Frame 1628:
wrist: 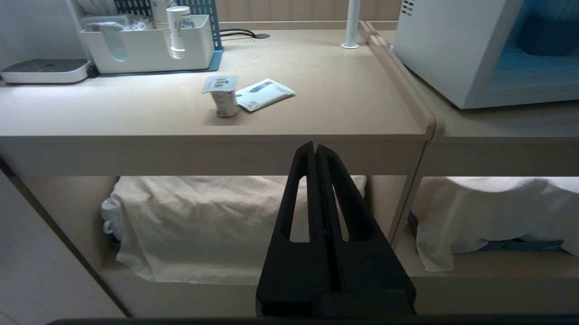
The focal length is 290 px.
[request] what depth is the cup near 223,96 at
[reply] 535 mm
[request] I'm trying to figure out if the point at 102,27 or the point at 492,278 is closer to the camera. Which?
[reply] the point at 102,27
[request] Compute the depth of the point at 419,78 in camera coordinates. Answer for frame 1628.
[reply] 699 mm
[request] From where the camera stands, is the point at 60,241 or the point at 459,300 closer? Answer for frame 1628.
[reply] the point at 60,241
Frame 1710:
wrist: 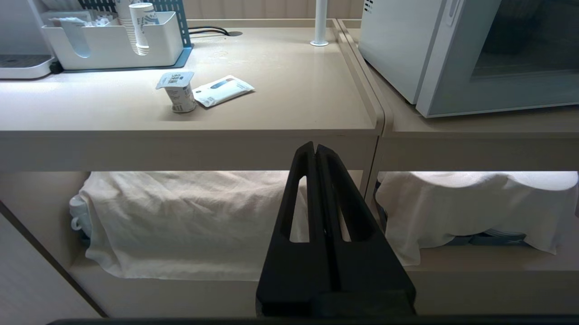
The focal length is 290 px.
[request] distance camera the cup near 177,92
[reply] 539 mm
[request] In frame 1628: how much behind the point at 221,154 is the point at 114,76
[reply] 194 mm
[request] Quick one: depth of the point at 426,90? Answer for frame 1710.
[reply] 529 mm
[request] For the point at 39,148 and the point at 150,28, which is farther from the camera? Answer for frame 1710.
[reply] the point at 150,28
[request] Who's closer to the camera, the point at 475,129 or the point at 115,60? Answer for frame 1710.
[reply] the point at 475,129
